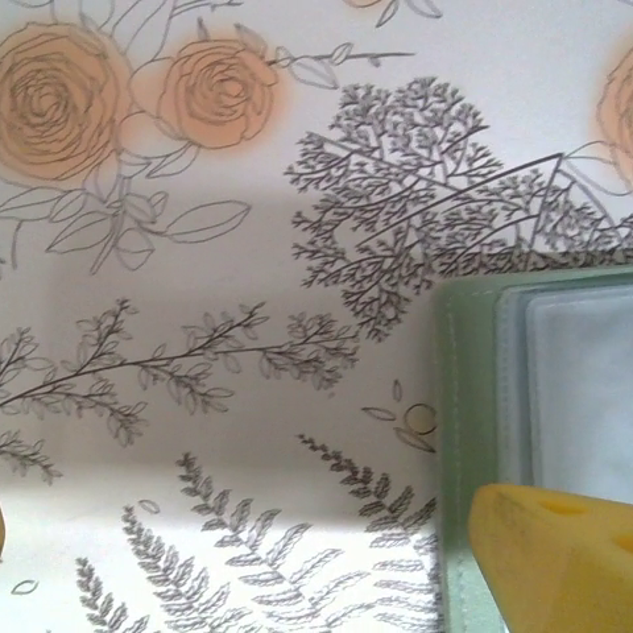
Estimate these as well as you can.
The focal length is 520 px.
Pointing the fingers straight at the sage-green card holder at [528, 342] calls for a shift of 6 cm to the right and 2 cm up.
